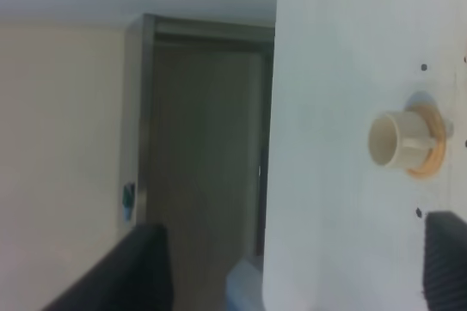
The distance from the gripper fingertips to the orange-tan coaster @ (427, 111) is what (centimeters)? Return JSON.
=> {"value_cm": 39.3}
